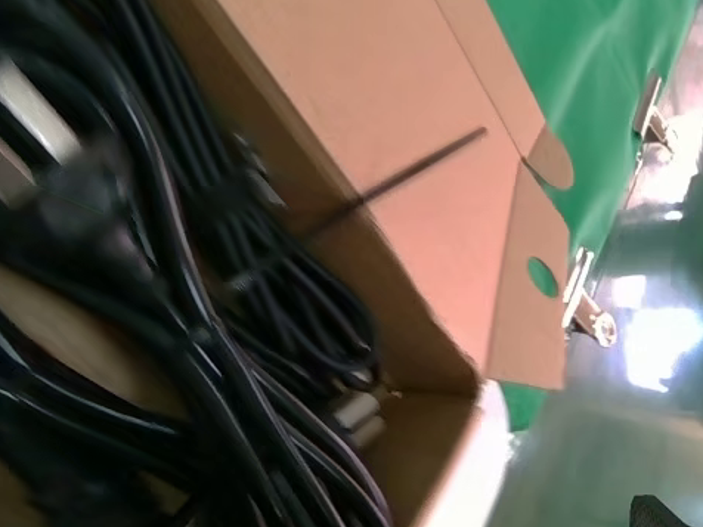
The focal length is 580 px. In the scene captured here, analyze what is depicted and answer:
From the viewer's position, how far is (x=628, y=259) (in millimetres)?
2291

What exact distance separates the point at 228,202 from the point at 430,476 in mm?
125

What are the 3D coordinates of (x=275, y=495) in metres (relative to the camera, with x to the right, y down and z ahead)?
(-0.021, 0.066, 0.166)

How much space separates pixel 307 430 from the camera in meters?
0.180

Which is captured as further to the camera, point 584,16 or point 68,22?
point 584,16

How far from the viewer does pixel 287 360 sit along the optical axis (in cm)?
21.2

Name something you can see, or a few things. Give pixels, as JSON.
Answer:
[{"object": "cords", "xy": [164, 288]}]

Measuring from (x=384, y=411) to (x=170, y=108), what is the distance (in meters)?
0.153

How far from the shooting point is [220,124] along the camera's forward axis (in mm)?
195

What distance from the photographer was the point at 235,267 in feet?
0.640

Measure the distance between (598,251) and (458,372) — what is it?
249mm

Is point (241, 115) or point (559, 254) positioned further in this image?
point (559, 254)

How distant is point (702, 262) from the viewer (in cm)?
273.5

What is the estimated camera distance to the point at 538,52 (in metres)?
0.386

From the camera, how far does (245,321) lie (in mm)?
204

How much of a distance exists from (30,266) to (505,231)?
0.700 feet

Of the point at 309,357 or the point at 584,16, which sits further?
the point at 584,16

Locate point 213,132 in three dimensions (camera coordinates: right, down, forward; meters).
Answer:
(-0.044, -0.042, 0.189)
